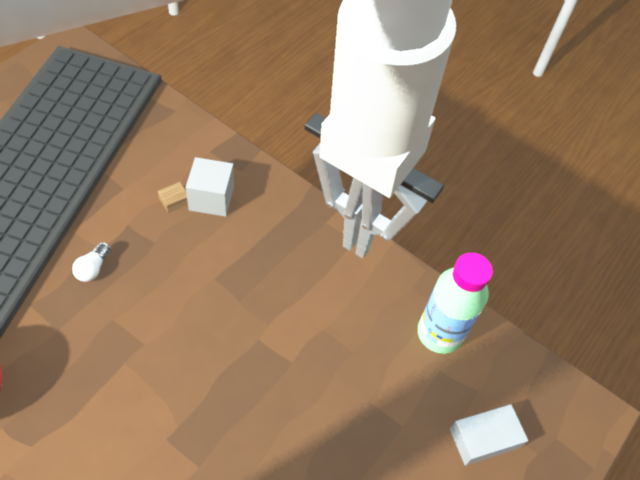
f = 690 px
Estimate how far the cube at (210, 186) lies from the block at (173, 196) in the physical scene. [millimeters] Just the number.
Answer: 47
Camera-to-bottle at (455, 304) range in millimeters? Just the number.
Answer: 578
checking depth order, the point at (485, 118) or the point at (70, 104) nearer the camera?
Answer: point at (70, 104)
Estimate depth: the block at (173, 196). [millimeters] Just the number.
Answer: 707
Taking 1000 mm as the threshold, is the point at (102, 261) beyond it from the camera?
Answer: No
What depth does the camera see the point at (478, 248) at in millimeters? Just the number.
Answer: 1676
